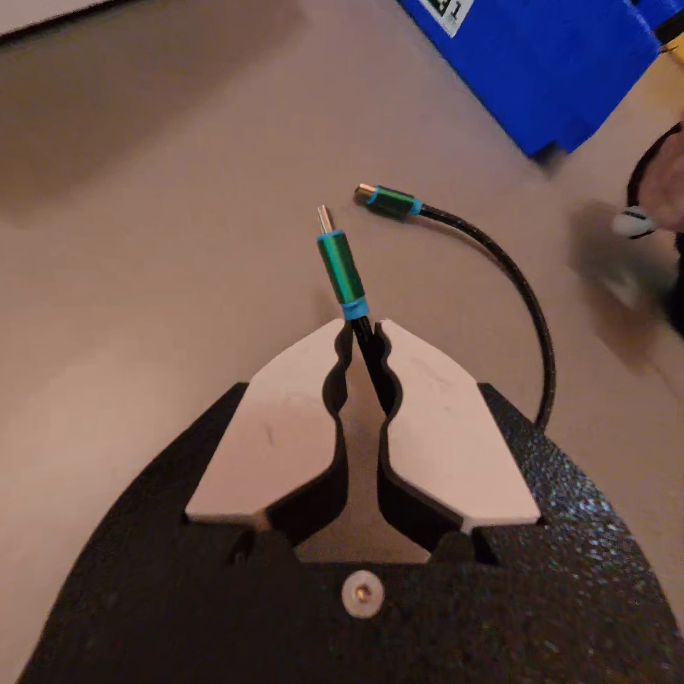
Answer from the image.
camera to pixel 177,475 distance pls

About 0.071 meters.

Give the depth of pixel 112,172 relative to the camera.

About 0.179 meters.

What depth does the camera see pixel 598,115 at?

About 0.249 meters.

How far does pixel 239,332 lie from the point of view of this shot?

About 0.179 meters.

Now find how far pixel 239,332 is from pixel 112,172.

About 0.096 meters.

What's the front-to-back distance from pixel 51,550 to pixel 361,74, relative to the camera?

About 0.124 meters.

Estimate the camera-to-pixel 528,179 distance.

About 0.299 meters.

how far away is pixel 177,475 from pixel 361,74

About 0.290 meters.

